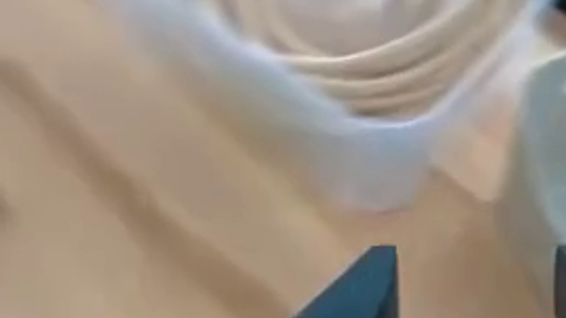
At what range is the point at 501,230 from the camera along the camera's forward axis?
0.295 m

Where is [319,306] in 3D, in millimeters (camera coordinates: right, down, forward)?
(5, 18, 83)

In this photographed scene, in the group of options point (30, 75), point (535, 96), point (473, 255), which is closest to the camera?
point (535, 96)

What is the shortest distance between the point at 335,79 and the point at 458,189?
87mm

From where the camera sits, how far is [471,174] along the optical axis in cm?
31.3

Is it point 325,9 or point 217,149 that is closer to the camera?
point 217,149

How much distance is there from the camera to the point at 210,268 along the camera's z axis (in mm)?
297

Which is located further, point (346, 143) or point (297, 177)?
point (297, 177)

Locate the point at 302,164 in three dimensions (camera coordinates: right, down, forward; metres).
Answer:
(0.010, 0.002, 0.314)

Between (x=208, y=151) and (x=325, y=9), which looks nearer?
(x=208, y=151)

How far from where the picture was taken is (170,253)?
301 mm

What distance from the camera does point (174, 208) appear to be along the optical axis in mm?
312

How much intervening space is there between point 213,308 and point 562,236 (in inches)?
5.56

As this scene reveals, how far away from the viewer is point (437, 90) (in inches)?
10.24

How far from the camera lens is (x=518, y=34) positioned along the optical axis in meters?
0.259

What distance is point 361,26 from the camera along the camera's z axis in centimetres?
36.1

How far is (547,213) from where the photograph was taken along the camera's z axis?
0.237 m

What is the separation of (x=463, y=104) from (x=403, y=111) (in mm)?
26

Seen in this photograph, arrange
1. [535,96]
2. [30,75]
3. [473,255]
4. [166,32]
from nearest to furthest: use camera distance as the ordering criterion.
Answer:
[535,96], [473,255], [166,32], [30,75]

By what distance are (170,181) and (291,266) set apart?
0.221ft

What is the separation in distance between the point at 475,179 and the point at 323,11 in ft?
0.403

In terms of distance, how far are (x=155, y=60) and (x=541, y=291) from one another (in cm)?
21.4

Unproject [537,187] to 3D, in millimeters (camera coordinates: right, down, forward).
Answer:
(92, 10, 237)
